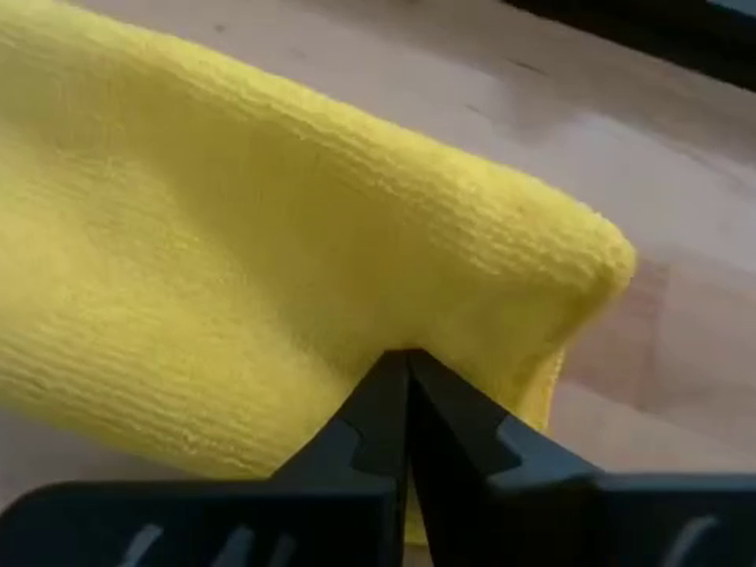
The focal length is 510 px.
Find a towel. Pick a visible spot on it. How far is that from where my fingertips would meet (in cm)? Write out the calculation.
Where the fingertips would meet: at (409, 372), depth: about 10.9 cm
Towel: at (158, 238), depth: about 11.3 cm
Forward = object depth - fingertip depth = 11.3 - 10.9 = 0.4 cm
Right of the fingertips: about -5.5 cm
Down from the fingertips: about -2.9 cm
Straight-line distance = sqrt(forward^2 + right^2 + down^2) = sqrt(0.4^2 + (-5.5)^2 + (-2.9)^2) = 6.2 cm
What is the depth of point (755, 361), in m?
0.123
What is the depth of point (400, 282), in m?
0.107
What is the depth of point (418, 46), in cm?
14.0
